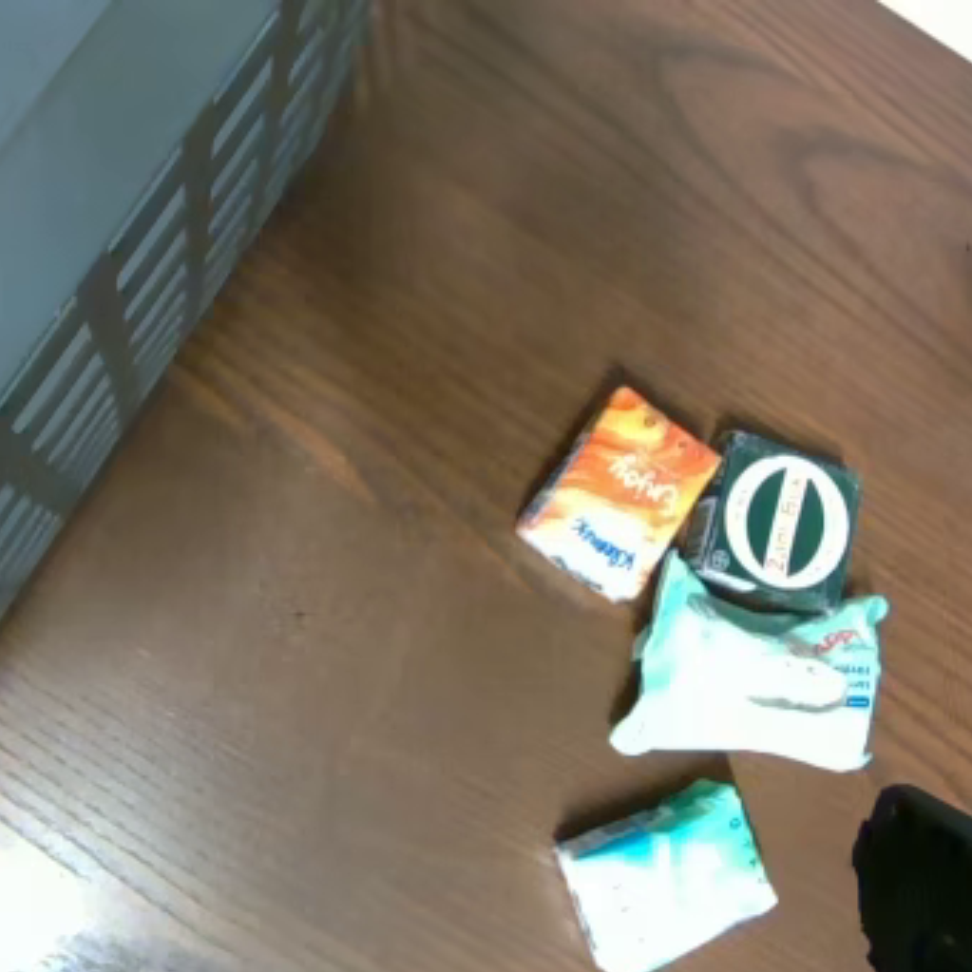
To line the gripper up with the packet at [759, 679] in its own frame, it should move 14.1cm right and 14.7cm down.
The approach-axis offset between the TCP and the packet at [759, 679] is 22.9cm.
